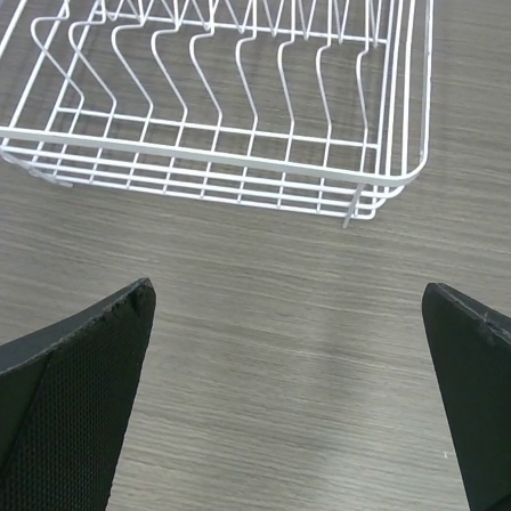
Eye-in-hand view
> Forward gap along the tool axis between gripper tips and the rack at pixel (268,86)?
Approx. 28.3 cm.
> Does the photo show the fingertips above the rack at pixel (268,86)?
No.
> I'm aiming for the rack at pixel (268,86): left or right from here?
I'd say left.
